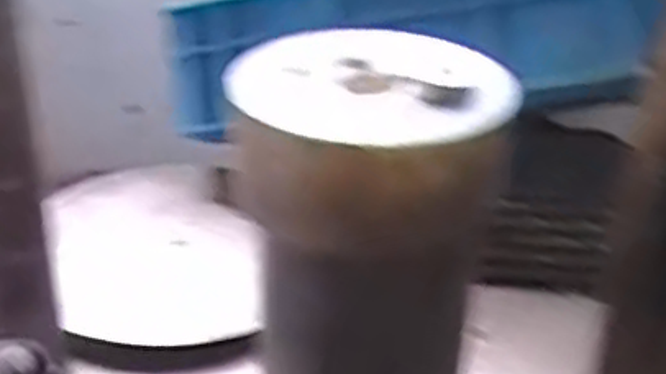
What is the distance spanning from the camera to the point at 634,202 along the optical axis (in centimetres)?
54.2

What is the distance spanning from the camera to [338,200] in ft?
1.692

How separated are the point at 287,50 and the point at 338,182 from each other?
0.349ft

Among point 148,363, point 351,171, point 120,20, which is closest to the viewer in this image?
point 351,171

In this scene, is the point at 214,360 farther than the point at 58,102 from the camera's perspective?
No

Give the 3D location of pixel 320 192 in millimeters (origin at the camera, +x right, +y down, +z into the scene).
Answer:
(-7, 3, 518)

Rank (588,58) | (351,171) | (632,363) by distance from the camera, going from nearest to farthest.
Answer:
(351,171) → (632,363) → (588,58)

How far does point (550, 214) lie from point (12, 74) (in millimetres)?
545

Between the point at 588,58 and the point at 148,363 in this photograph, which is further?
the point at 588,58

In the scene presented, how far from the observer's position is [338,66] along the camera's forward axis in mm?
570

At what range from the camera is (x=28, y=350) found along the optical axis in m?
0.516

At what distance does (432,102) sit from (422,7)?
12.31 inches

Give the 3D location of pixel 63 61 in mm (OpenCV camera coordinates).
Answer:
(-332, -155, 1199)

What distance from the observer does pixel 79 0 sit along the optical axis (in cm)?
116.0

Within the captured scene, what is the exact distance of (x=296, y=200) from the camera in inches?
20.78

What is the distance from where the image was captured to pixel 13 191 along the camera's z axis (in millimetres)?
586

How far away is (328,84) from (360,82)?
1.8 cm

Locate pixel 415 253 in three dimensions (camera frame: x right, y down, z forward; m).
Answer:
(0.044, 0.036, 0.544)

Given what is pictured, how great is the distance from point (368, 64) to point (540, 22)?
28.9cm

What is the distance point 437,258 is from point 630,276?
0.345ft

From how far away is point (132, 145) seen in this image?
1.282m

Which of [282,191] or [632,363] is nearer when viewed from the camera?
[282,191]

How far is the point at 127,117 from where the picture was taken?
4.124 ft
